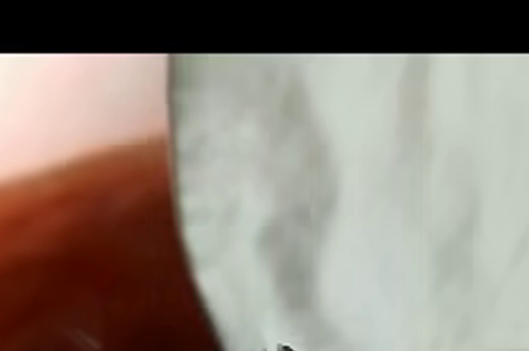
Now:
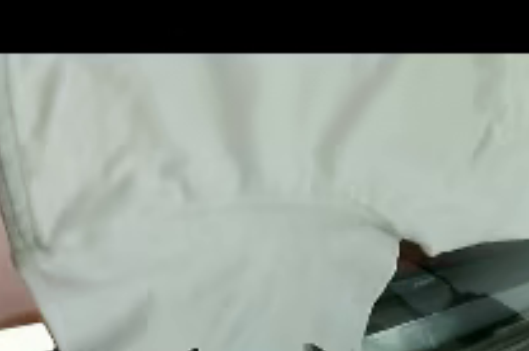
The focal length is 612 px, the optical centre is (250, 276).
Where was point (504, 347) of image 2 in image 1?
out of view
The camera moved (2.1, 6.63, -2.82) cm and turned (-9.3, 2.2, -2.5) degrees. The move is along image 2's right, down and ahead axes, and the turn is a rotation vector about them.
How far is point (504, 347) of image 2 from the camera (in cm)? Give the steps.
In image 1: out of view, so can't triangulate
Depth: about 64.6 cm
